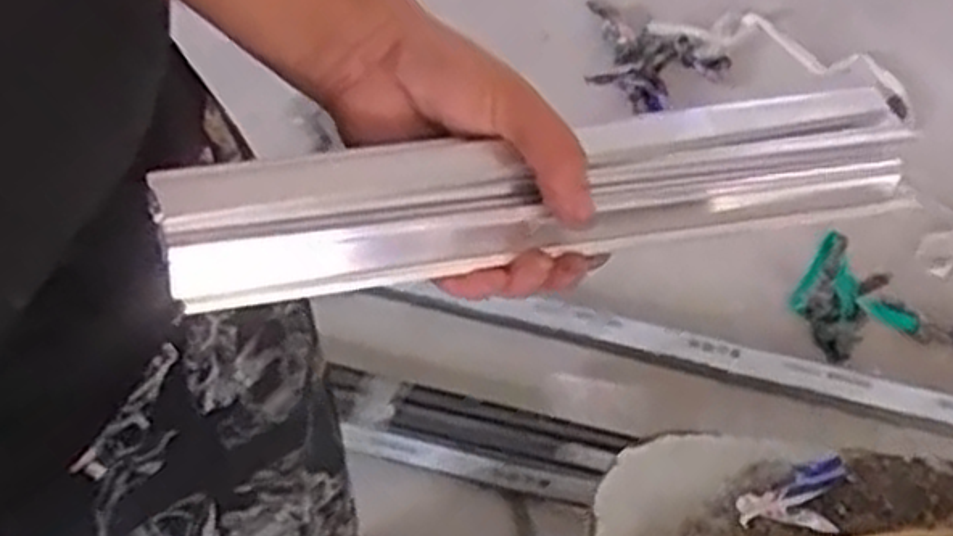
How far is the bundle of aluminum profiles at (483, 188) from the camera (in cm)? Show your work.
Opposite edges: (158, 236), (910, 139)
True size ≈ 32.4 cm
Size in pixels = √((910 − 158)² + (236 − 139)²) = 758 px
Focal length ≈ 1150 px
Depth = focal length × true size / size in pixels = 1150 × 32.4 / 758 = 49.2 cm
